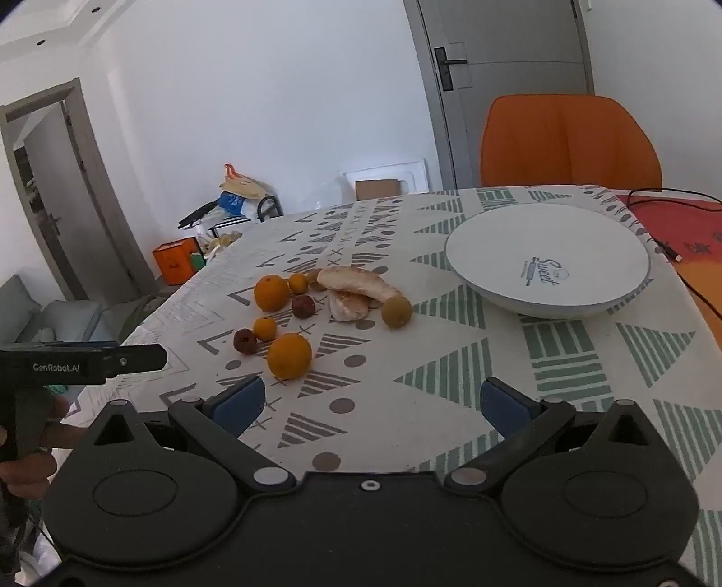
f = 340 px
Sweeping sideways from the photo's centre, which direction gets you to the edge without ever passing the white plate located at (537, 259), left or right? left
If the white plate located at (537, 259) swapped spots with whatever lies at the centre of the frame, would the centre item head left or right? right
